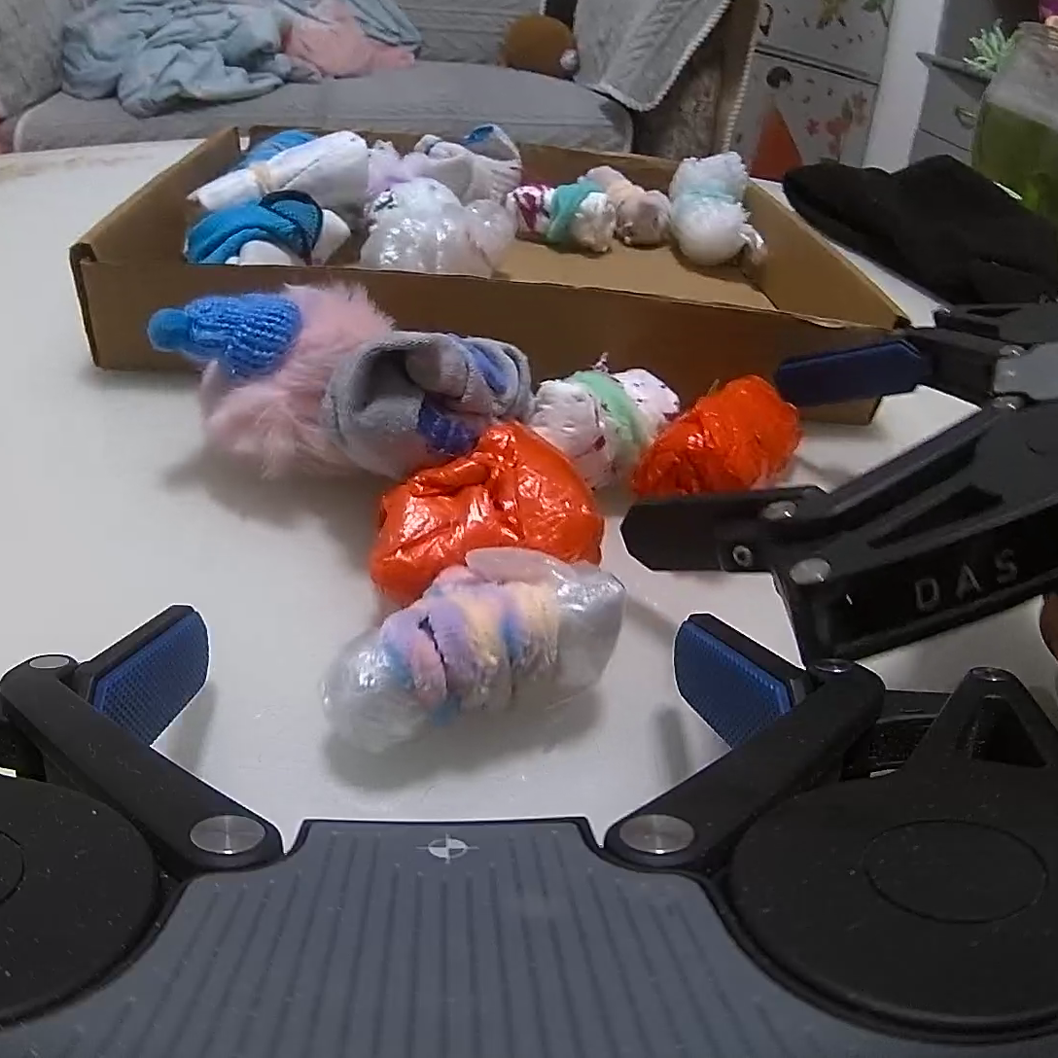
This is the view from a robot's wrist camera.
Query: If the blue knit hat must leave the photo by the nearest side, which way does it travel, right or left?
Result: left
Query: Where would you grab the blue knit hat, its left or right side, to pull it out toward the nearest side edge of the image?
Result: left
